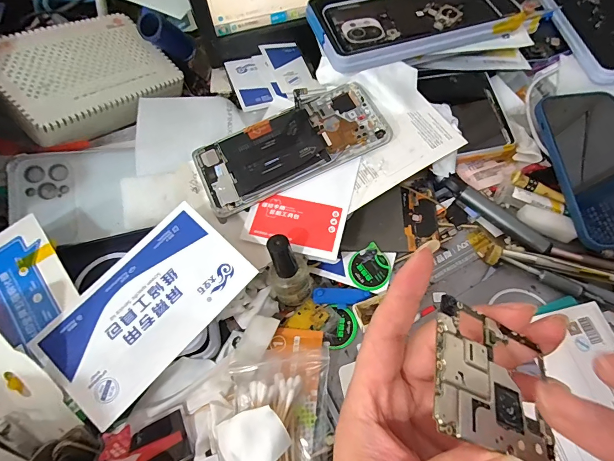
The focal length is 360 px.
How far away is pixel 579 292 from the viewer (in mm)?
298

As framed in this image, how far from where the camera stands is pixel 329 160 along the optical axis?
306 millimetres

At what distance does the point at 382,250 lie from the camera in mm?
322

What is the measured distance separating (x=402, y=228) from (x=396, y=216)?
1.3 cm

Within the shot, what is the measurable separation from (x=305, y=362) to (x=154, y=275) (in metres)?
0.134

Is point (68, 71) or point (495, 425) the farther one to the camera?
point (68, 71)

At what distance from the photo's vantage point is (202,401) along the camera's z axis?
0.273 meters

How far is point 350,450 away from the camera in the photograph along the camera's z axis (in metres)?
0.172

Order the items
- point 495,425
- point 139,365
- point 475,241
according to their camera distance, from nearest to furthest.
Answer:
1. point 495,425
2. point 139,365
3. point 475,241

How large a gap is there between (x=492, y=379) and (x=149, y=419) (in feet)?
0.787

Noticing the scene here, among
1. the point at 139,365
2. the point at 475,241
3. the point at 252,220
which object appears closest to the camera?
the point at 139,365

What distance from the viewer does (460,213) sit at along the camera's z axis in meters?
0.348

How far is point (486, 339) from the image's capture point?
147mm

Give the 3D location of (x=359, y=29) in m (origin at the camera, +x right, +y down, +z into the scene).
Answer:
(0.048, -0.183, 0.322)

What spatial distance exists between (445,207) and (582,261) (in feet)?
0.438

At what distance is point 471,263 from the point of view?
1.073 ft

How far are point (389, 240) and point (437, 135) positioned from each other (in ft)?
0.341

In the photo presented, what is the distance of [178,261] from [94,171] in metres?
0.135

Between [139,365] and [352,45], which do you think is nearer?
[139,365]

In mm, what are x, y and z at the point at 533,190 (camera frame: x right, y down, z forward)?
(225, -39, 337)

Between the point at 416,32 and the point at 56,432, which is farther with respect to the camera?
the point at 416,32

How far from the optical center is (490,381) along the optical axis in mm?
136

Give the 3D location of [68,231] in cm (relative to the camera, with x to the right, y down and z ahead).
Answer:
(-20.2, 0.1, 32.0)
